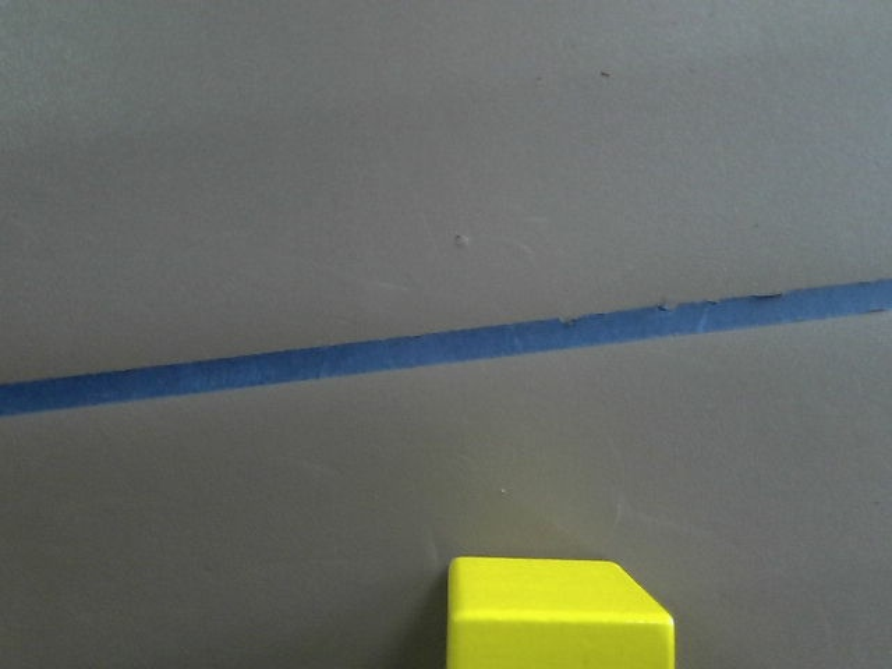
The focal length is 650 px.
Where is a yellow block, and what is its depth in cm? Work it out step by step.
Position in the image: (521, 613)
Edges: (449, 613), (668, 613)
Apparent size = 668 − 449 = 219 px
Real size ≈ 5.0 cm
Distance from the camera = focal length × real size ÷ apparent size = 650 × 5.0 ÷ 219 = 14.8 cm
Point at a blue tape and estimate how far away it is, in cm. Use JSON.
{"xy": [853, 298], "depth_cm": 20.1}
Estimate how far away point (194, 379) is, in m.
0.198
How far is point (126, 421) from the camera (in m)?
0.197
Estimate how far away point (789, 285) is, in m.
0.201
